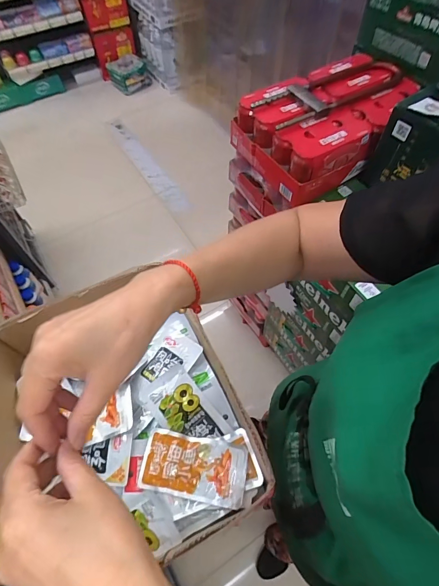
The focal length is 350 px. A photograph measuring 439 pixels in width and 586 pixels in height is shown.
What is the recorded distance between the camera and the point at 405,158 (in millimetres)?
686

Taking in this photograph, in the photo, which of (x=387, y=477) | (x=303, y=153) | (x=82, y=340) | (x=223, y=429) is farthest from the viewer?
(x=303, y=153)

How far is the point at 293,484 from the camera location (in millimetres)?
444

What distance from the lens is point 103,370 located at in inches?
9.45

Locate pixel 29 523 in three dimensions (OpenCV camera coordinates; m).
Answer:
(-0.103, 0.124, 0.187)

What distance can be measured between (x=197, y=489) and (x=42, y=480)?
21.3 cm

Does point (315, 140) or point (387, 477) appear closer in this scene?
point (387, 477)

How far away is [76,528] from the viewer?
0.191m

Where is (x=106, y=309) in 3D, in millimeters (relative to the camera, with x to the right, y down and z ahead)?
(-80, 12, 245)

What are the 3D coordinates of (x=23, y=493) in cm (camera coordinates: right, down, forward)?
(-11.5, 11.7, 20.3)

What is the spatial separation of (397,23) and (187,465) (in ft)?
3.375

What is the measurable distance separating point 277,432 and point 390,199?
567 mm

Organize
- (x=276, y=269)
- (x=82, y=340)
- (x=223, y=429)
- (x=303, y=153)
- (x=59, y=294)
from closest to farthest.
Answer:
(x=82, y=340)
(x=276, y=269)
(x=223, y=429)
(x=303, y=153)
(x=59, y=294)

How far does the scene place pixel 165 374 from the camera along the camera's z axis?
0.477 meters

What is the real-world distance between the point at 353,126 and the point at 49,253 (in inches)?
63.53

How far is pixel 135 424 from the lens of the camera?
44.8cm

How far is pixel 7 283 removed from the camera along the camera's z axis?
3.916 ft

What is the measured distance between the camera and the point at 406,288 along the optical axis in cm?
26.1

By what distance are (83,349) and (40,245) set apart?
5.953ft

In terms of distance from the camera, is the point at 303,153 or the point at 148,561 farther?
the point at 303,153

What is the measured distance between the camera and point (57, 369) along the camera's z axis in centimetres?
22.8

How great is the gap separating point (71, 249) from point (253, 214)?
1.353m

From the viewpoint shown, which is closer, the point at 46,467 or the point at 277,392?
the point at 46,467
